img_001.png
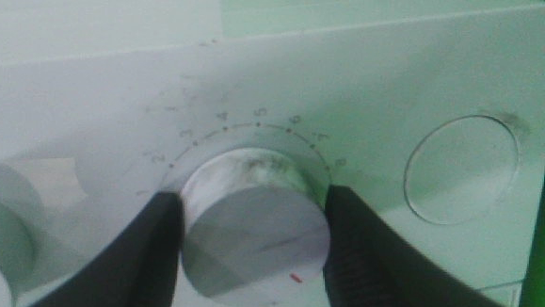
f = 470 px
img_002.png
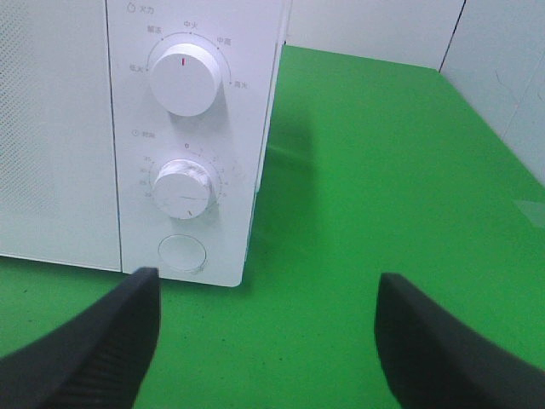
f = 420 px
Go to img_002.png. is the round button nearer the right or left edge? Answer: Left
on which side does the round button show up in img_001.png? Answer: Right
